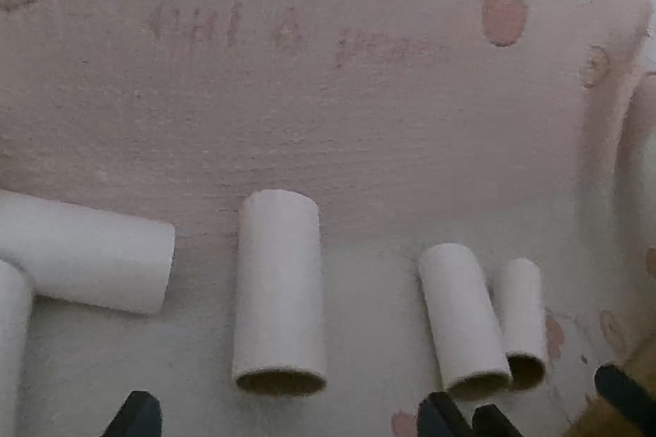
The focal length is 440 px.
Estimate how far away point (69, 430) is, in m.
0.170
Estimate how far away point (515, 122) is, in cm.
39.7
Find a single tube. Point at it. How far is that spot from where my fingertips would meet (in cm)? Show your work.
Where the fingertips would meet: at (299, 398), depth: about 13.1 cm
Single tube: at (280, 290), depth: about 21.8 cm
Ahead = object depth - fingertip depth = 21.8 - 13.1 = 8.7 cm
Right of the fingertips: about -1.0 cm
Down from the fingertips: about -3.2 cm
Straight-line distance = sqrt(ahead^2 + right^2 + down^2) = sqrt(8.7^2 + (-1.0)^2 + (-3.2)^2) = 9.3 cm
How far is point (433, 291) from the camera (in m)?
0.299
